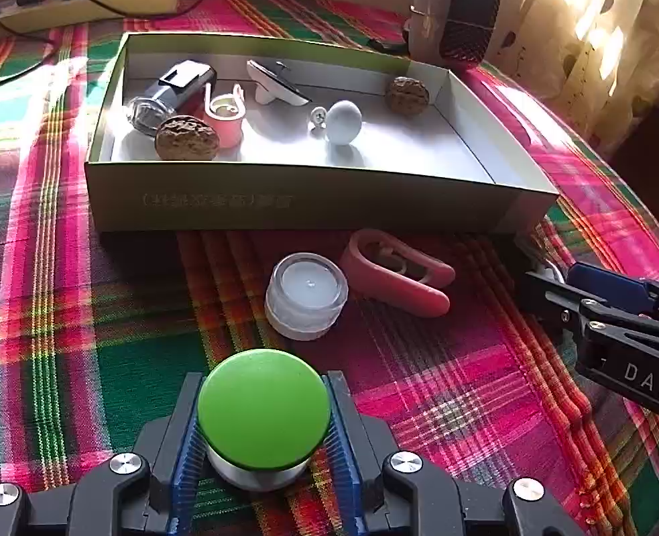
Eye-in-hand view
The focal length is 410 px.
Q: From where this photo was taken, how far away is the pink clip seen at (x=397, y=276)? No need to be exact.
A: 16 centimeters
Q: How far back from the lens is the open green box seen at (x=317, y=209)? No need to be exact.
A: 17 centimeters
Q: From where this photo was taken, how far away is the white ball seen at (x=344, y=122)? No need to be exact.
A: 22 centimeters
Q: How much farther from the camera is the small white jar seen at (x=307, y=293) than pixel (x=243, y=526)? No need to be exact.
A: 4 centimeters
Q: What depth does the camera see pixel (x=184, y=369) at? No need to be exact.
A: 13 centimeters
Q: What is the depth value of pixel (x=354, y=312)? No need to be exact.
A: 16 centimeters
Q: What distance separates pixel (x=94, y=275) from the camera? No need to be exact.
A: 14 centimeters
